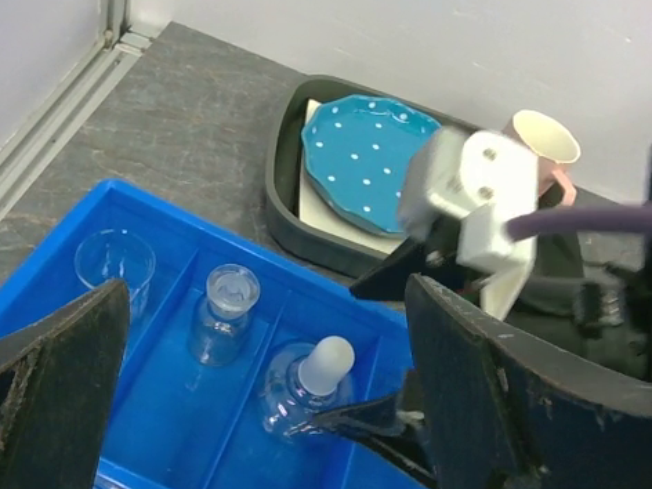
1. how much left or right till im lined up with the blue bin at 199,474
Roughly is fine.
5 centimeters left
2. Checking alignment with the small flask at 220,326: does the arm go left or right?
Left
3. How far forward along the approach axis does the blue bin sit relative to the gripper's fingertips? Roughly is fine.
Around 3 centimeters
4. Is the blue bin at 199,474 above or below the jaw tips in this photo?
Below
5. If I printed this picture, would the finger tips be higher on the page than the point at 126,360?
Yes
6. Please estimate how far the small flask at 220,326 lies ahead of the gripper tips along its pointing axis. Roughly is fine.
Around 11 centimeters
